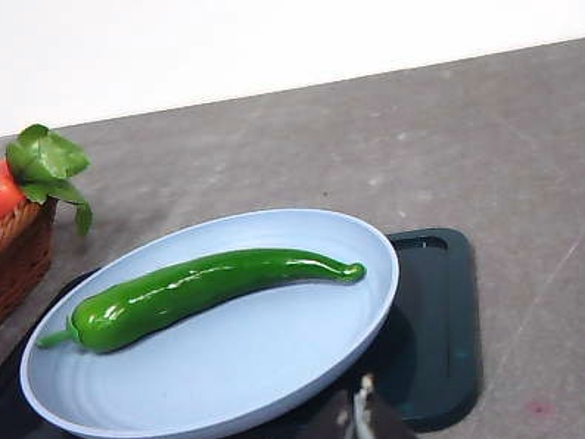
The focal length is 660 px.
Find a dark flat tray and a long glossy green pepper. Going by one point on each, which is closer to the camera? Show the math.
Dark flat tray: at (439, 326), depth ≈ 33.6 cm
Long glossy green pepper: at (204, 288), depth ≈ 37.4 cm
Depths: 33.6 < 37.4
Closer to the camera: dark flat tray
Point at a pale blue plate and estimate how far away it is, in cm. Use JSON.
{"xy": [240, 357], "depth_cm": 34.3}
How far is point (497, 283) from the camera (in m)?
0.362
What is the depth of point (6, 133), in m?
0.809
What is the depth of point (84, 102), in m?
0.777
